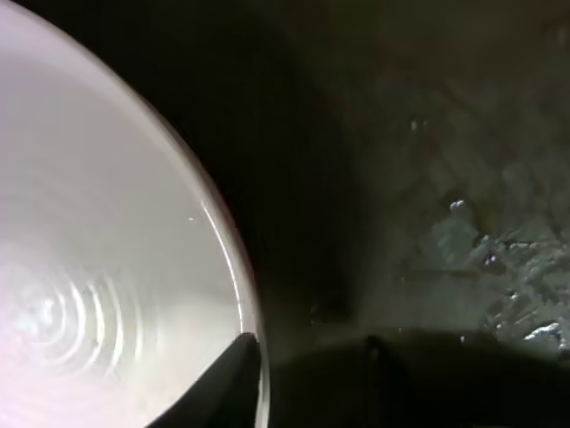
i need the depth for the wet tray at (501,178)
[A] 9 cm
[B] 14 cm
A
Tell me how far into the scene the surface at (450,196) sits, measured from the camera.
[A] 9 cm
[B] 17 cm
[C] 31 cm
A
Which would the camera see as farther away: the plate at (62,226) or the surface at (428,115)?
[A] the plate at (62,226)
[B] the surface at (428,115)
A
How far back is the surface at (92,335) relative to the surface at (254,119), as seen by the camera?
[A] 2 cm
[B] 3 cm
B
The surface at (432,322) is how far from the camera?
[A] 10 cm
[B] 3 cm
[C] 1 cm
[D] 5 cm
A
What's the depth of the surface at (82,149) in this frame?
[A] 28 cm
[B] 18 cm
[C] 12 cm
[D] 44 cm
C
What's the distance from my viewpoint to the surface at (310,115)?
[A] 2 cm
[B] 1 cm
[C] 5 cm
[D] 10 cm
D
